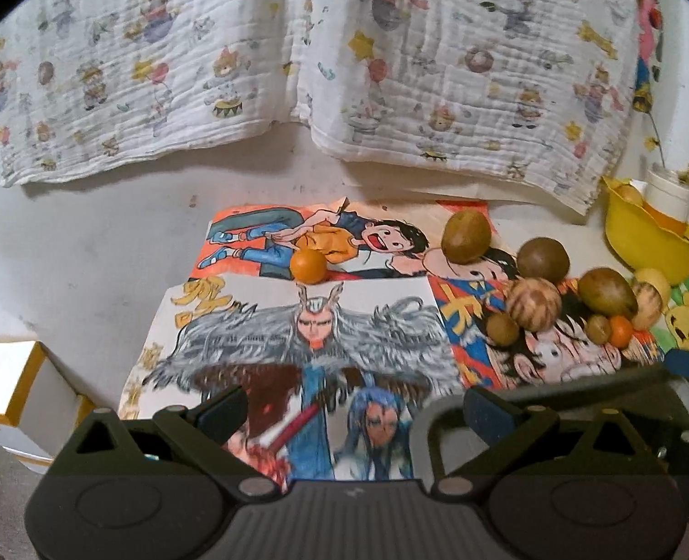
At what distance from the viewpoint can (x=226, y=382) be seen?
215mm

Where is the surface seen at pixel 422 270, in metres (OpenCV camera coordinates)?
(0.081, -0.010, 0.346)

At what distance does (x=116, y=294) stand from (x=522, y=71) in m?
0.70

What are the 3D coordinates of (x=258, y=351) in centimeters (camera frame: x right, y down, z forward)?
(-6.5, 5.3, 24.4)

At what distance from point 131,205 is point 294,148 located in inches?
9.82

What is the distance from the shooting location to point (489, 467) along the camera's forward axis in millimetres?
61

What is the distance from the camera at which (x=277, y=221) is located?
1.317 feet

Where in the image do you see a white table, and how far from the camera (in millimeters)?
(106,264), 460 millimeters

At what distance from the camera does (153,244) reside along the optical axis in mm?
450

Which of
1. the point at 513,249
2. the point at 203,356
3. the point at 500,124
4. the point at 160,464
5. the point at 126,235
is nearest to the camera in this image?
the point at 160,464

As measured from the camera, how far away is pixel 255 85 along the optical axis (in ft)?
1.02

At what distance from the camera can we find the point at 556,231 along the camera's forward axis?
43.6 centimetres

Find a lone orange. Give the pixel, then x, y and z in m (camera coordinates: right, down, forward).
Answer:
[308,266], at (-0.033, -0.013, 0.312)

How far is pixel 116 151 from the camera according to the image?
0.35m

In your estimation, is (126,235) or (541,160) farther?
(126,235)

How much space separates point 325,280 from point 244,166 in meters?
0.20

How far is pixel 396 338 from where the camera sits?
267mm

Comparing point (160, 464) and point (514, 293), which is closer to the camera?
point (160, 464)

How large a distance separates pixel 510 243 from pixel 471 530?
16.45 inches
